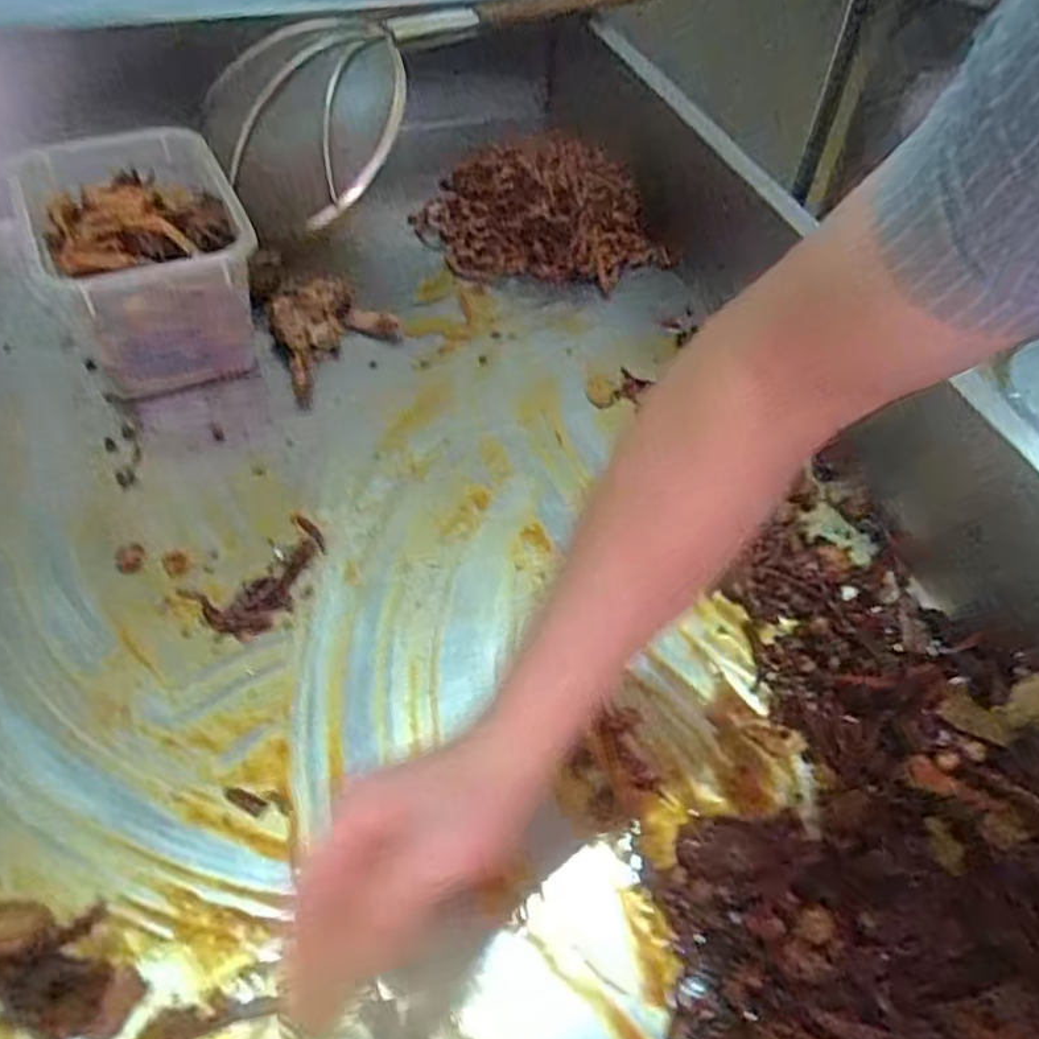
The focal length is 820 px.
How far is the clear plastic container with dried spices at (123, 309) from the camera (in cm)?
69.6
